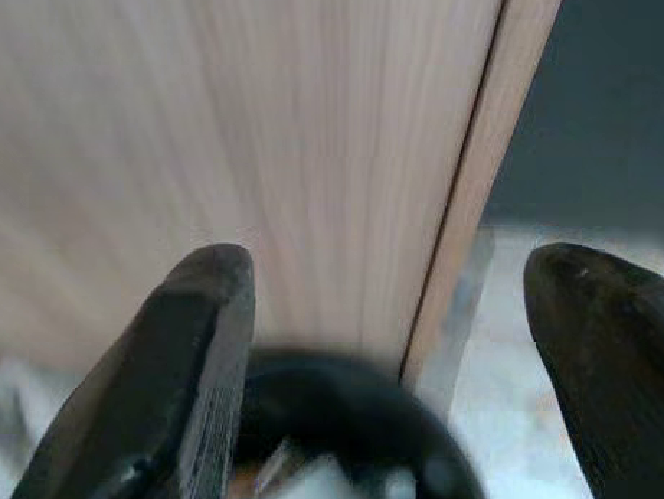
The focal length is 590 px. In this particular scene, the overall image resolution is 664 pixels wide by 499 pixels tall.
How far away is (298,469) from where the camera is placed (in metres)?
0.609

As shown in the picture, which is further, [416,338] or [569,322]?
[416,338]

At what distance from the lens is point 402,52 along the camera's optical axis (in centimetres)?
20.6

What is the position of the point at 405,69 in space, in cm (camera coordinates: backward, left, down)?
(-21.4, -2.7, -6.6)

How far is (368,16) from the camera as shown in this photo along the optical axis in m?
0.191

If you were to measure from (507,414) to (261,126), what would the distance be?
65.5 centimetres

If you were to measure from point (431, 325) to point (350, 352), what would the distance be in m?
0.120

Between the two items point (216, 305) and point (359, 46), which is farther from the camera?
point (359, 46)

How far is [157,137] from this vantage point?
0.256 m

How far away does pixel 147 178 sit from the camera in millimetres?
291

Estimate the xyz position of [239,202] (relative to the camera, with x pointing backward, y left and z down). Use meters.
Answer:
(-0.313, 0.050, -0.025)

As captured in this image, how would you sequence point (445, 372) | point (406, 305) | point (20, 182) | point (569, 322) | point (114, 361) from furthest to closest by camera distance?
point (445, 372)
point (406, 305)
point (20, 182)
point (569, 322)
point (114, 361)

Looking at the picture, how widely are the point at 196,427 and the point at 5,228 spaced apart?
36.2cm

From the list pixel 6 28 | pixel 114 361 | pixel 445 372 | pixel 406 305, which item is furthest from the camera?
pixel 445 372

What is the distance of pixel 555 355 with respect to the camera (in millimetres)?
94

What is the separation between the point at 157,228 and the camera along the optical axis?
1.145 feet

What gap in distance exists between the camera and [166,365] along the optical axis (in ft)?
0.205

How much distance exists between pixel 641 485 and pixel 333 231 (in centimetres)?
27.7

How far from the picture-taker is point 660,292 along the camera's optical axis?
75mm

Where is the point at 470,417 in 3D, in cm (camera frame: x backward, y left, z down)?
(-78.6, -18.0, 21.9)

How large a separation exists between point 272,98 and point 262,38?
1.33 inches

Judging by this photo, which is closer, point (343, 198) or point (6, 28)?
point (6, 28)

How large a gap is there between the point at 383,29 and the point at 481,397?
0.684 meters
